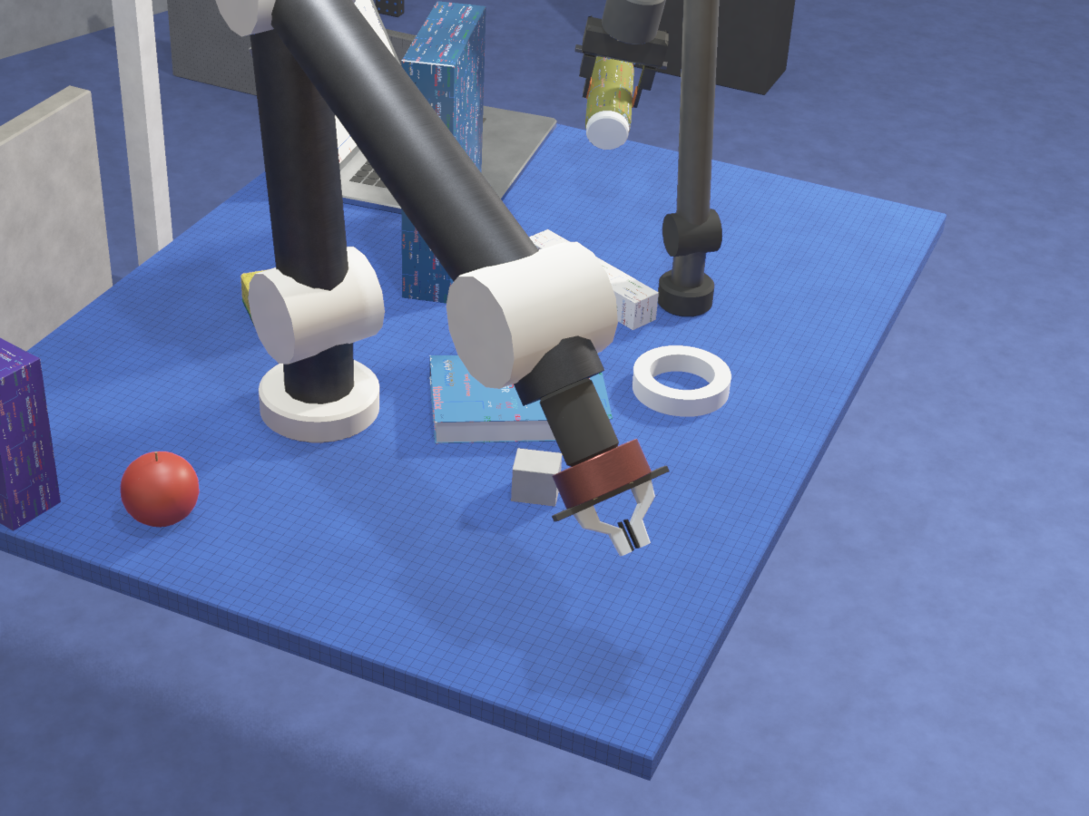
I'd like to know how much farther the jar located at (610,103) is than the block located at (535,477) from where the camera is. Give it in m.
0.47
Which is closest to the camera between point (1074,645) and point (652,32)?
point (652,32)
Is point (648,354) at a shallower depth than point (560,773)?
Yes.
